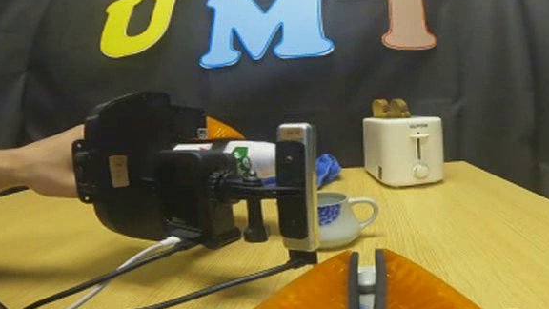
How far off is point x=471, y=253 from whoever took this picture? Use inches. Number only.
9.5
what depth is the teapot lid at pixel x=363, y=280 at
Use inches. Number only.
4.1
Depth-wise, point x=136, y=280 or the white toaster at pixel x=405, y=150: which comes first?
point x=136, y=280
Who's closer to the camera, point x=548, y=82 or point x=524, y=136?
point x=548, y=82
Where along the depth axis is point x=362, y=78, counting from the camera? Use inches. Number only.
28.0
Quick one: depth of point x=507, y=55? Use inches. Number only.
21.3
